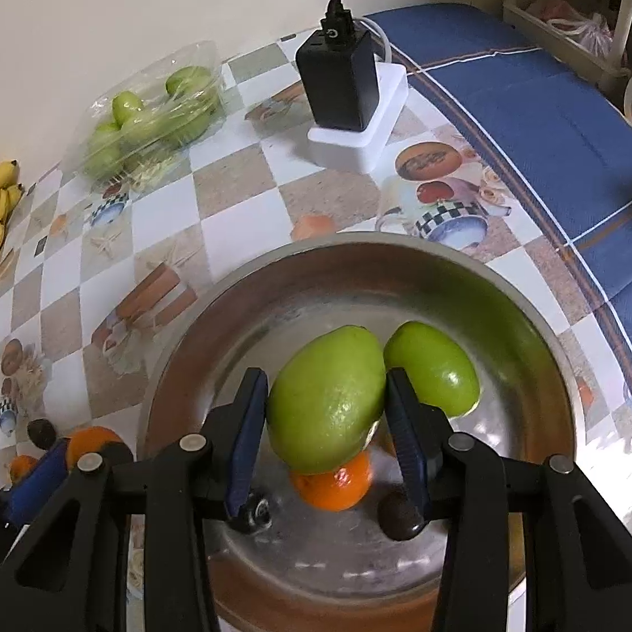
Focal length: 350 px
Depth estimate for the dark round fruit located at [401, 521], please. 5.3 inches
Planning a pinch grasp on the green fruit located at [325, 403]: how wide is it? 1.4 inches
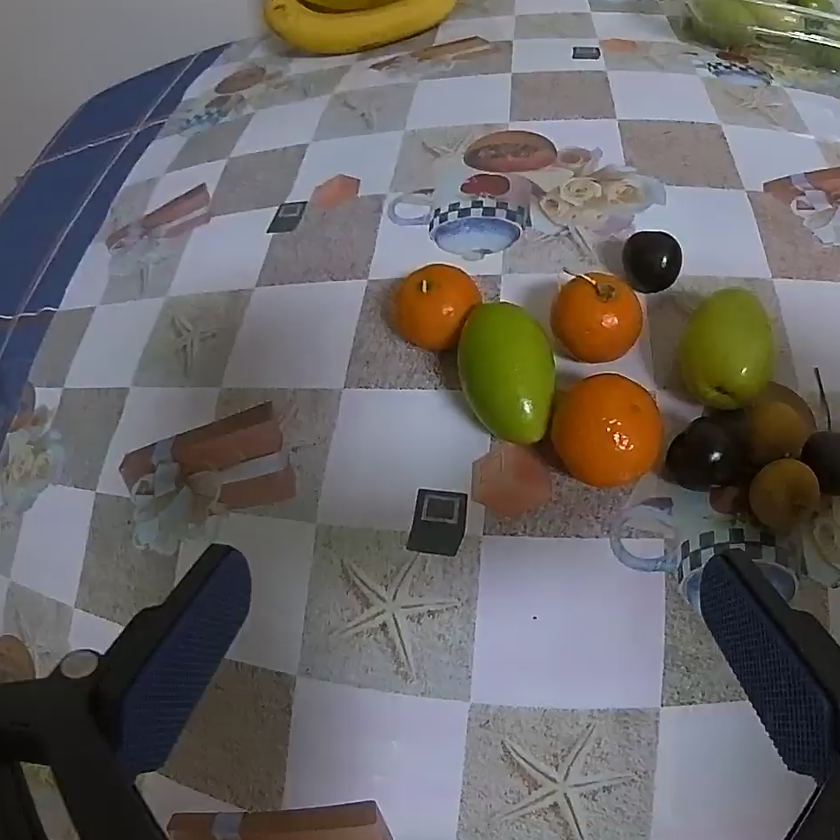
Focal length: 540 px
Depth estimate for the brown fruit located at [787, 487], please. 6.4 inches
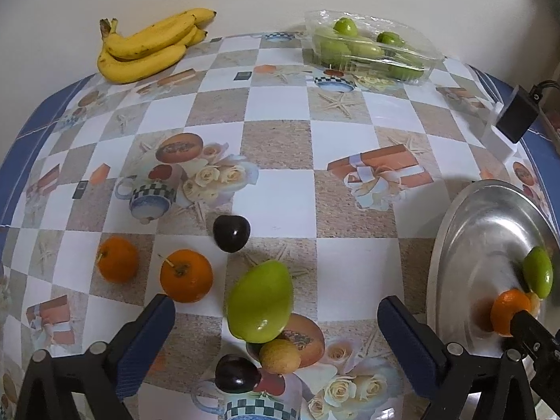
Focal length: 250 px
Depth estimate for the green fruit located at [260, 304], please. 5.2 inches
